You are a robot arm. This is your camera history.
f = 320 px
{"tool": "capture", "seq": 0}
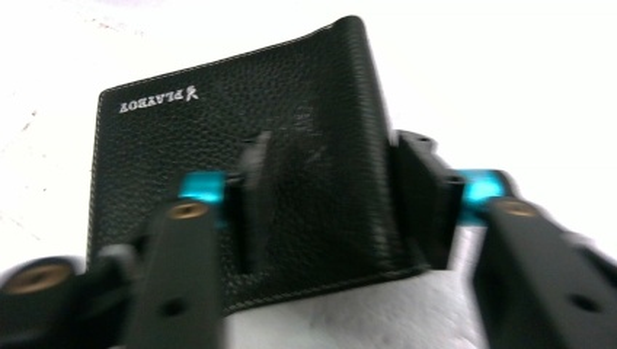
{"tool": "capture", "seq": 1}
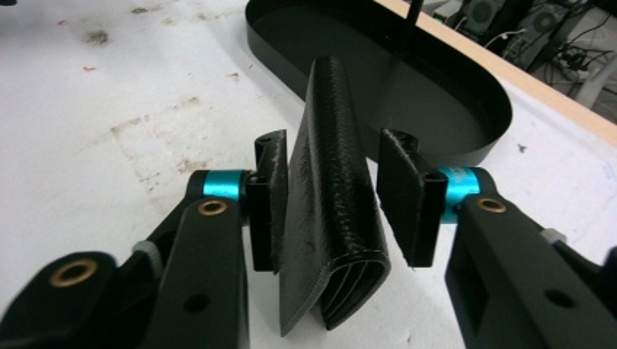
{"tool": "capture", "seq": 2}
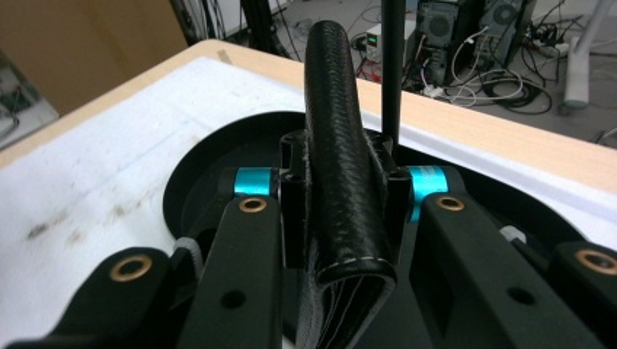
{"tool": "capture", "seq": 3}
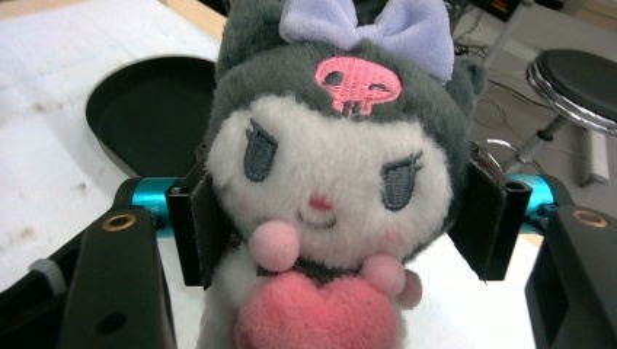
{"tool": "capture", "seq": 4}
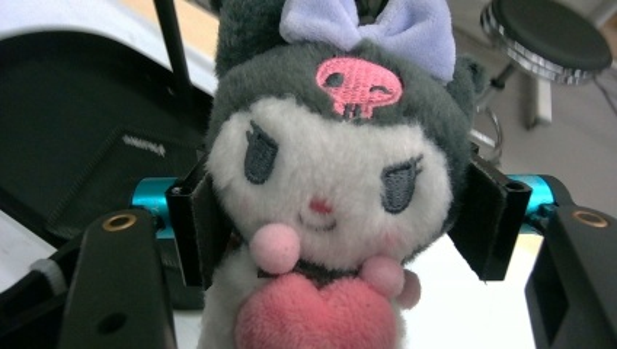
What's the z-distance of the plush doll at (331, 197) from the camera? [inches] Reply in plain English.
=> From the viewpoint of this photo, the plush doll at (331, 197) is 2.9 inches away.
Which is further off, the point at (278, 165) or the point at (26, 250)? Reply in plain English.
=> Ranking the point at (278, 165) and the point at (26, 250) by depth, the farther comes out as the point at (26, 250).
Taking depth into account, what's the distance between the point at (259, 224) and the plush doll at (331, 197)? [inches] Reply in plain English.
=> The distance separating the point at (259, 224) and the plush doll at (331, 197) is roughly 0.8 inches.
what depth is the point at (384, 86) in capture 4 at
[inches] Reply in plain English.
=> From where the picture was taken, the point at (384, 86) in capture 4 is about 3.1 inches away.
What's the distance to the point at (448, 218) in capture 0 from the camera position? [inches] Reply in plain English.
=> The range from the camera to the point at (448, 218) in capture 0 is 3.0 inches.
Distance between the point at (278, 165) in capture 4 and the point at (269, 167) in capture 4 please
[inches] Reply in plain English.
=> The point at (278, 165) in capture 4 and the point at (269, 167) in capture 4 sit about 0.1 inches from each other.
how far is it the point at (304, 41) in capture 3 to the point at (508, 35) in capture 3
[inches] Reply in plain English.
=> The point at (304, 41) in capture 3 and the point at (508, 35) in capture 3 sit about 65.8 inches from each other.
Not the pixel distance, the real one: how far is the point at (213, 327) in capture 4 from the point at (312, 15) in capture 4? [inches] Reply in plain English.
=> As the crow flies, the point at (213, 327) in capture 4 to the point at (312, 15) in capture 4 is 3.3 inches.
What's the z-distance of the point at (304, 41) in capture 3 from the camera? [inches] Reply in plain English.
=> The range from the camera to the point at (304, 41) in capture 3 is 3.4 inches.
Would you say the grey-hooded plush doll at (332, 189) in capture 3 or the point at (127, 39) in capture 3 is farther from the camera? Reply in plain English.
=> Given the grey-hooded plush doll at (332, 189) in capture 3 and the point at (127, 39) in capture 3, the farther one from the lens is the point at (127, 39) in capture 3.
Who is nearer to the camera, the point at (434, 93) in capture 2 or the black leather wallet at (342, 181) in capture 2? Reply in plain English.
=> Of the two, the point at (434, 93) in capture 2 and the black leather wallet at (342, 181) in capture 2, the one nearest the camera is the black leather wallet at (342, 181) in capture 2.
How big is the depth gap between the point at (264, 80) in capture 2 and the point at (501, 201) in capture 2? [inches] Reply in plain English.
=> Along the depth axis, the point at (264, 80) in capture 2 lies beyond the point at (501, 201) in capture 2 by 7.6 inches.
